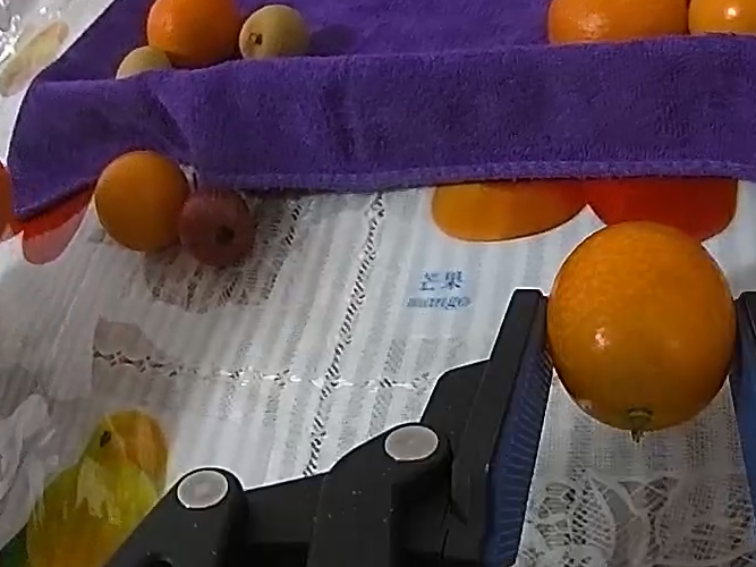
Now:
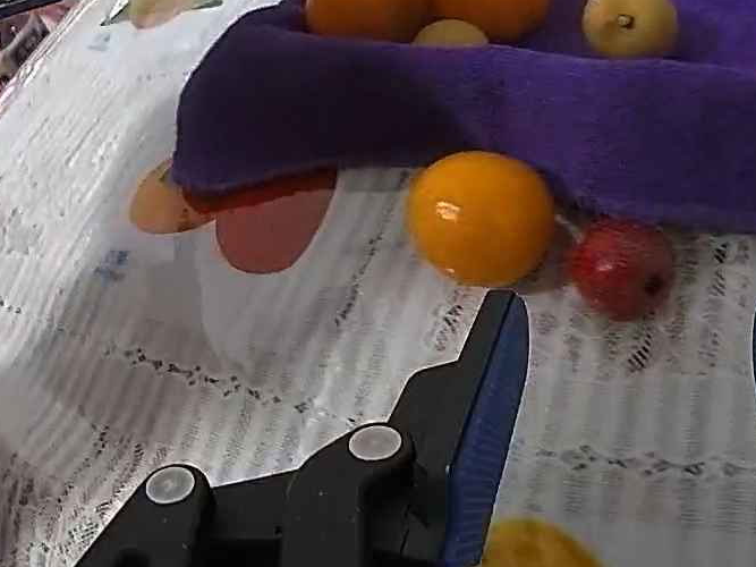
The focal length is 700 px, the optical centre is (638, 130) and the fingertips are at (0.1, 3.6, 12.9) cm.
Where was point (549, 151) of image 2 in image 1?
[186, 145]
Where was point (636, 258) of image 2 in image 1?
[205, 213]
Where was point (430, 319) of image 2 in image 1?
[118, 283]
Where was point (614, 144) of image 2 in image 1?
[207, 132]
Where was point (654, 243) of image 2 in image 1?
[223, 202]
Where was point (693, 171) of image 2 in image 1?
[264, 145]
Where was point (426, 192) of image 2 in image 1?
[104, 184]
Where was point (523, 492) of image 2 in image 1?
[140, 392]
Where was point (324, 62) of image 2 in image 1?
[70, 102]
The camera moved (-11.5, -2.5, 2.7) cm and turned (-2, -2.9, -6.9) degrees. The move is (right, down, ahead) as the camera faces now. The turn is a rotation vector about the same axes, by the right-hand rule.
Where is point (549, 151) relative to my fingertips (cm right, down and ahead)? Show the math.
Match in image 1: (186, 145)
Lens distortion: too large to triangulate
Estimated depth ≈ 17.2 cm
Right of the camera = (x − centre x) × depth ÷ focal length = (549 − 638) × 17.2 ÷ 700 = -2.2 cm
Down from the camera = (y − centre y) × depth ÷ focal length = (151 − 130) × 17.2 ÷ 700 = 0.5 cm
Offset = (right, down, depth) − fingertips = (-2.2, 0.5, 17.2) − (0.1, 3.6, 12.9) = (-2.3, -3.1, 4.3) cm
Between the fingers? no
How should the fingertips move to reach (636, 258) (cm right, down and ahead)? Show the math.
Match in image 1: (205, 213)
Lens distortion: too large to triangulate
Estimated depth ≈ 15.2 cm
Right of the camera = (x − centre x) × depth ÷ focal length = (636 − 638) × 15.2 ÷ 700 = 0.0 cm
Down from the camera = (y − centre y) × depth ÷ focal length = (258 − 130) × 15.2 ÷ 700 = 2.8 cm
Offset = (right, down, depth) − fingertips = (0.0, 2.8, 15.2) − (0.1, 3.6, 12.9) = (-0.1, -0.8, 2.3) cm
Between the fingers? no
